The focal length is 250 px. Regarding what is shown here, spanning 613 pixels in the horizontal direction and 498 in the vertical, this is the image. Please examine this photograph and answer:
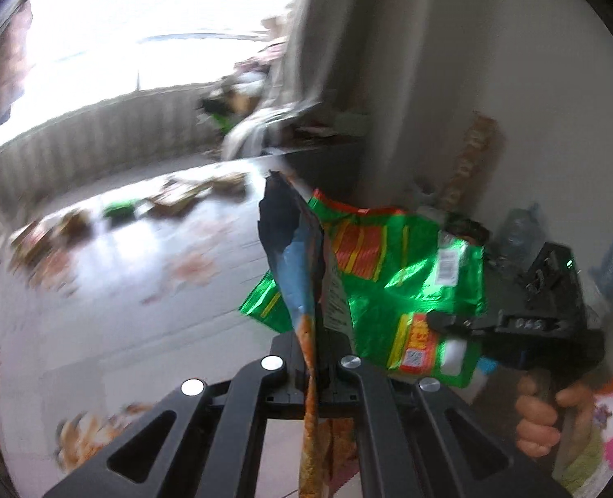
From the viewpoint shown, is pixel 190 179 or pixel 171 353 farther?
pixel 190 179

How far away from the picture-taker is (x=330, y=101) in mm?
1094

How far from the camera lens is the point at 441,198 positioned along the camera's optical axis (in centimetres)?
149.7

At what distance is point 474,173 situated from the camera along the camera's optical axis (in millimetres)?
1294

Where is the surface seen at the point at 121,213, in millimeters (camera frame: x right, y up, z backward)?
(-335, 66, -367)

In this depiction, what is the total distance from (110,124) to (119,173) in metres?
0.43

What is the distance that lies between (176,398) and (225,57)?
2.38m

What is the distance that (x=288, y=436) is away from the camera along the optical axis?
0.18 metres

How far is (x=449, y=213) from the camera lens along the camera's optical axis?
4.287ft

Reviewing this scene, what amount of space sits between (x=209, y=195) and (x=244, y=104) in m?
1.15

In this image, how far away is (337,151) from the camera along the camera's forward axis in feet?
3.68

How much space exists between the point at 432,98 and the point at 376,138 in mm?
477

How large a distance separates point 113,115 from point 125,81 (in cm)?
28.4

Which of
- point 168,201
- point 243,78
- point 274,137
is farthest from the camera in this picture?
point 243,78

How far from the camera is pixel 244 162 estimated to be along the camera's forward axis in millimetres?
602

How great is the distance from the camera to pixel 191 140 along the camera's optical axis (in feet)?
6.20

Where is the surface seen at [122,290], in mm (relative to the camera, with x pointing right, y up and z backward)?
(-238, -53, -261)

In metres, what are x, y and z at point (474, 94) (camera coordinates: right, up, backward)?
(1.122, 1.040, -1.176)

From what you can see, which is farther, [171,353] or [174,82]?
[174,82]

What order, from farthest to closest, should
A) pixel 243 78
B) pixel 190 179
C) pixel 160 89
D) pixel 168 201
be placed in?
1. pixel 160 89
2. pixel 243 78
3. pixel 190 179
4. pixel 168 201

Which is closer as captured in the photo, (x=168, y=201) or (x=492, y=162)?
(x=168, y=201)

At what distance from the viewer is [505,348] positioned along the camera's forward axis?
17.4 cm

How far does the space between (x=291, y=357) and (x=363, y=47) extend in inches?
61.76
